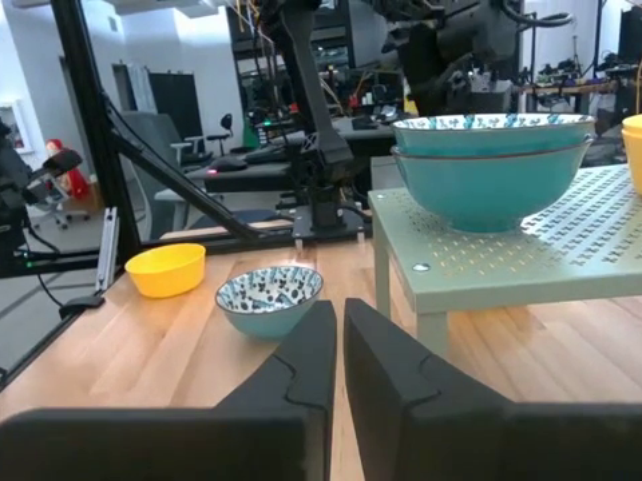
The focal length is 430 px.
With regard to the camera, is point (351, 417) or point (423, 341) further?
point (351, 417)

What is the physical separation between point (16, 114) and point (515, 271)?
5592mm

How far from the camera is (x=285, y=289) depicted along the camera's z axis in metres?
0.519

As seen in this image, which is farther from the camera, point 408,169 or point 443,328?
point 408,169

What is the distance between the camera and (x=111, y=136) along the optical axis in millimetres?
699

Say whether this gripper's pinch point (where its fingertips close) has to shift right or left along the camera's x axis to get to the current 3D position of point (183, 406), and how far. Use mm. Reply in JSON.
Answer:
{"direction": "left", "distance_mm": 129}

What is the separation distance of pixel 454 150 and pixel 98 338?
1.572 ft

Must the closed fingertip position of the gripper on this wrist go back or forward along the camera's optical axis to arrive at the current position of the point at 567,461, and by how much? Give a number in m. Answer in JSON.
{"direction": "back", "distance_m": 0.073}

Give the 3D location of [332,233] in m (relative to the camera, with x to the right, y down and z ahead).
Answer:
(0.019, -0.013, 0.759)

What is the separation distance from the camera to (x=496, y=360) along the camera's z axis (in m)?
0.405

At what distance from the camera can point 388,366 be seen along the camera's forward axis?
0.071 meters

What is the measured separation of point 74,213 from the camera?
4.719 m

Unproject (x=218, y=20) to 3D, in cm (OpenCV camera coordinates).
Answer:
(-127.9, -274.2, 533.3)

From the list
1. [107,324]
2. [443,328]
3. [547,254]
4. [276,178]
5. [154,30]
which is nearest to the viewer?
[443,328]

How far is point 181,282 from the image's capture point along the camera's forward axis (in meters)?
0.615

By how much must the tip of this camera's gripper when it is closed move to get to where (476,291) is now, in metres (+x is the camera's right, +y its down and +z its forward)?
(0.070, 0.006, 0.104)

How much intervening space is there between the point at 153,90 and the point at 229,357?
19.642 ft

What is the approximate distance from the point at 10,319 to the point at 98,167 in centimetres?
246.3

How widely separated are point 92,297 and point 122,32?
570.8 cm

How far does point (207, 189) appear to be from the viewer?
4.076ft

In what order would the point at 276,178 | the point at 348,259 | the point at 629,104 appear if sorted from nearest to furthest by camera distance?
1. the point at 348,259
2. the point at 276,178
3. the point at 629,104

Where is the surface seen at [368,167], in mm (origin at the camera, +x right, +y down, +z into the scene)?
(116, -181, 1087)

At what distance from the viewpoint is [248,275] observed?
0.523 metres

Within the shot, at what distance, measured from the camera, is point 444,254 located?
25.7cm

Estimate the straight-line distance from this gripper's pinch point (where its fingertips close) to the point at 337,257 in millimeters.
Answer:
584

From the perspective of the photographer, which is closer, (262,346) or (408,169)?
(408,169)

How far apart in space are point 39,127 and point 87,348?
5.084 m
